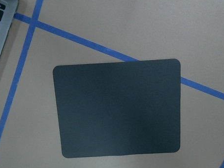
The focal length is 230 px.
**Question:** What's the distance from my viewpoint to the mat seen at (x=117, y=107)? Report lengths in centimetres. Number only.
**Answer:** 38.6

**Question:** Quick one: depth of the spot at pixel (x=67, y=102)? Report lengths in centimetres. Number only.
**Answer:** 38.4

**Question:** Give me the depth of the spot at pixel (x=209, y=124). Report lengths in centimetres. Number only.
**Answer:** 39.0

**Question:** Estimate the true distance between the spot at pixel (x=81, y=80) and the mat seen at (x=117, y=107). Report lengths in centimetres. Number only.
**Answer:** 7.7

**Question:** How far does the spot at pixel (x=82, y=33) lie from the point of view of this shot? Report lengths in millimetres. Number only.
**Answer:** 366

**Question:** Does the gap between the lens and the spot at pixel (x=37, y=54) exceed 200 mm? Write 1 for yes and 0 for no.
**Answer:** 1

